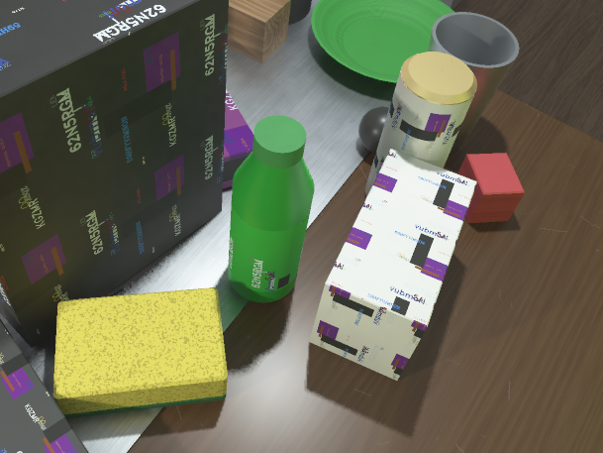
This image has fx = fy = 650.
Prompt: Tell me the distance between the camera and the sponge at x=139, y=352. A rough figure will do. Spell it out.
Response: Four hundred one millimetres.

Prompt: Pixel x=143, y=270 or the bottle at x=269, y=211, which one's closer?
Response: The bottle at x=269, y=211.

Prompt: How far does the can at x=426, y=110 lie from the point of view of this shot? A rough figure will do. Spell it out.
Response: Four hundred thirty-nine millimetres.

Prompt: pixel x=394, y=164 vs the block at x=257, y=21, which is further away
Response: The block at x=257, y=21.

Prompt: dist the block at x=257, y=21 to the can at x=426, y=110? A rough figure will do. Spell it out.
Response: Two hundred twenty-nine millimetres.

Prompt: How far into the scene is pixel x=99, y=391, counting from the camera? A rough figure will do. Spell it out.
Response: Three hundred eighty-four millimetres.

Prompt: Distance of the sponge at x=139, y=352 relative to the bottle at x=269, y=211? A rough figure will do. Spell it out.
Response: One hundred nineteen millimetres.

